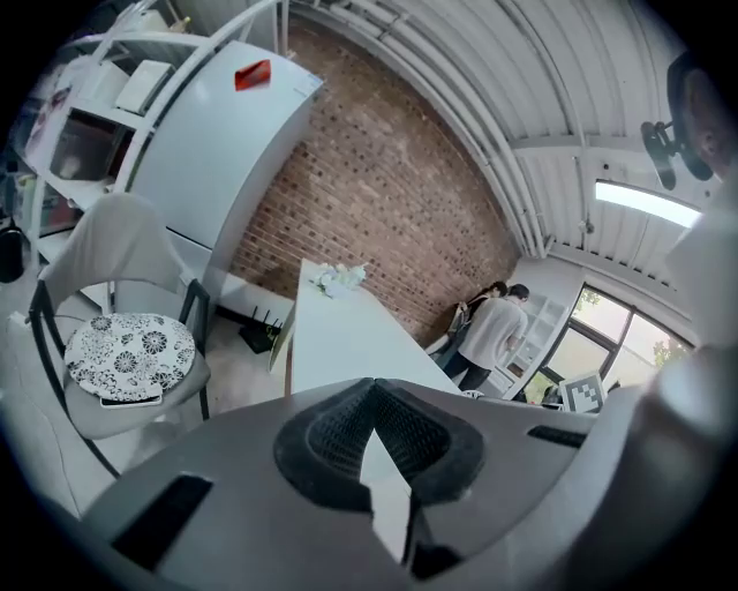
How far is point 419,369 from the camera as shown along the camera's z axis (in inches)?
22.23

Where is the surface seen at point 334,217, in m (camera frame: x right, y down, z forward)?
(-0.279, -0.567, 1.244)

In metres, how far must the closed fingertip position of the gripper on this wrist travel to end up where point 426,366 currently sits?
0.602

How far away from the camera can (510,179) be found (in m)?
1.392

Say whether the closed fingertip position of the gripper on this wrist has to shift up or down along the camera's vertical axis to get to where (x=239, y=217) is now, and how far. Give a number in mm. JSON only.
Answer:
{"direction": "up", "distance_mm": 423}

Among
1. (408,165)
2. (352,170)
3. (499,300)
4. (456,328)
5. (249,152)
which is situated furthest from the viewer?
(456,328)

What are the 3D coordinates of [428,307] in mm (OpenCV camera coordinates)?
(670, 181, 2008)

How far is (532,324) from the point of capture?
188.1cm

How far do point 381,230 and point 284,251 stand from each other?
793 mm

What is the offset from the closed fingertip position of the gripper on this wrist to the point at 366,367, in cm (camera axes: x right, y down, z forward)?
(-2.2, 13.1, 29.5)

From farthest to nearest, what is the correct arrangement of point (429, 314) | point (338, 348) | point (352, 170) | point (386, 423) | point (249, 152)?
point (429, 314), point (352, 170), point (249, 152), point (338, 348), point (386, 423)

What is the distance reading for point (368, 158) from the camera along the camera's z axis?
1145 mm

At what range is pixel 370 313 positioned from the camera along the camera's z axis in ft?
2.817

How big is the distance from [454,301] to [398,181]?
1615 millimetres

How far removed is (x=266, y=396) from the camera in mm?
837

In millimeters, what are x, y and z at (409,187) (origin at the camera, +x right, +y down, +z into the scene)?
(328, -907, 1357)

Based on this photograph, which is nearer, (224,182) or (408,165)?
(224,182)

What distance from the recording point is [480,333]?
1.425 m

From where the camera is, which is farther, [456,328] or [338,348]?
[456,328]

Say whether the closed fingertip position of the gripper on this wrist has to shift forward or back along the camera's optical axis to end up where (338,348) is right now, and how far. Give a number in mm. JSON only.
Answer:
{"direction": "forward", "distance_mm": 306}

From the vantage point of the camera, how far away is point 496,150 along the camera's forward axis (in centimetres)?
120.3

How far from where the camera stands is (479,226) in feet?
6.045

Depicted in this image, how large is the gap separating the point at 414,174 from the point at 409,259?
770mm

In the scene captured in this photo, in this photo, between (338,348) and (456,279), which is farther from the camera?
(456,279)

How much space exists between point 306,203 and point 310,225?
0.162 metres

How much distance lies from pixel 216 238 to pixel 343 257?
36.92 inches

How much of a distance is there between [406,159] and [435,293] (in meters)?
1.412
